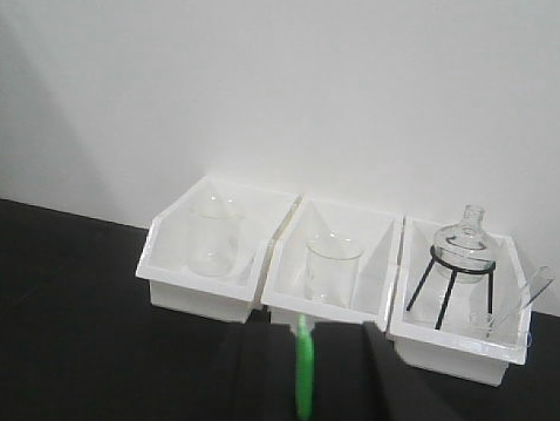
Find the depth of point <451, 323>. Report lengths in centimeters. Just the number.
72.8
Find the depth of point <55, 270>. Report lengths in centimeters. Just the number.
83.1
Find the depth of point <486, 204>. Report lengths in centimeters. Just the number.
83.5
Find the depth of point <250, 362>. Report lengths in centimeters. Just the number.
10.2
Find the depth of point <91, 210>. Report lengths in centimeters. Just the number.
100.1
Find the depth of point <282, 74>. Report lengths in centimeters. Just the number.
83.6
